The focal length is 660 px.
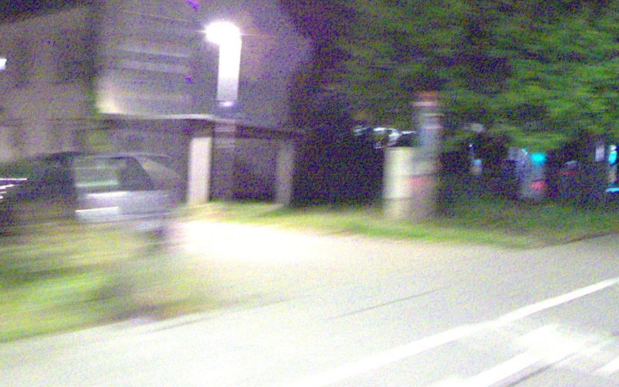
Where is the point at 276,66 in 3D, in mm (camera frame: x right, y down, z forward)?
(-1263, -4625, 25033)

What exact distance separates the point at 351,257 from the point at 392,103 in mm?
7193

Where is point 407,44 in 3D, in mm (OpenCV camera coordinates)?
(2014, -3065, 14531)

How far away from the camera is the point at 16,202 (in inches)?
354

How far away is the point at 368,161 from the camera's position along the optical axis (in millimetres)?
27965

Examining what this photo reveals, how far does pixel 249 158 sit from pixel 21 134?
8280 millimetres

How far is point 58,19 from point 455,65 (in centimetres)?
1287

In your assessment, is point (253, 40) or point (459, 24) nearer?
point (459, 24)

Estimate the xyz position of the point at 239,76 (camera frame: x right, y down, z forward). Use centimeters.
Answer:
(-253, -402, 2337)

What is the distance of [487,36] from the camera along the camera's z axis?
47.4ft

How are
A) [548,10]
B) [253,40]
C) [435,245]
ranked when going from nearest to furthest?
[435,245]
[548,10]
[253,40]

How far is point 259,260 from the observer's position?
8.44m

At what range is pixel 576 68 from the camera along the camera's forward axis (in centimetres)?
1478

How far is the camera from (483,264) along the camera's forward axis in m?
8.67

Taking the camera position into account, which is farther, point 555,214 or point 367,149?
point 367,149

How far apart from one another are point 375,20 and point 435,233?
15.5ft

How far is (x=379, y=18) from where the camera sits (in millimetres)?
13793

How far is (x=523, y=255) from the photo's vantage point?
963 centimetres

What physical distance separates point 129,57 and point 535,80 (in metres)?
11.4

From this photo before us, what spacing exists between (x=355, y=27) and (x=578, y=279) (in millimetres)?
8612

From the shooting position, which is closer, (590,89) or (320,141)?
(590,89)

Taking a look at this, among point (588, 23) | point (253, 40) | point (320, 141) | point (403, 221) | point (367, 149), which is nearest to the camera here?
point (403, 221)

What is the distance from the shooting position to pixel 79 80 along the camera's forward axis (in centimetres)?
1979
